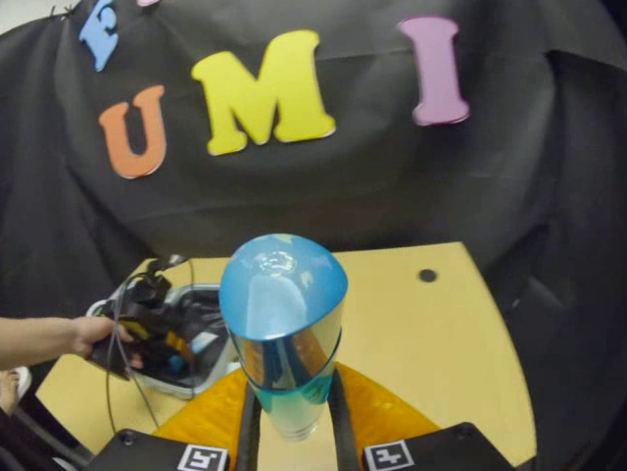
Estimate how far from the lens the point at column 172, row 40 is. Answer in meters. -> approximately 0.648 m
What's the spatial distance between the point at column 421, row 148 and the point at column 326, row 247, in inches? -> approximately 16.6 in
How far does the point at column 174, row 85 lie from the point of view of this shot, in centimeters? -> approximately 72.5 cm
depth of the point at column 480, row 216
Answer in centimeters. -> approximately 82.0 cm
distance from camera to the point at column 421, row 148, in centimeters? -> approximately 73.1 cm
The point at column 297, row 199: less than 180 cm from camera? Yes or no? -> yes
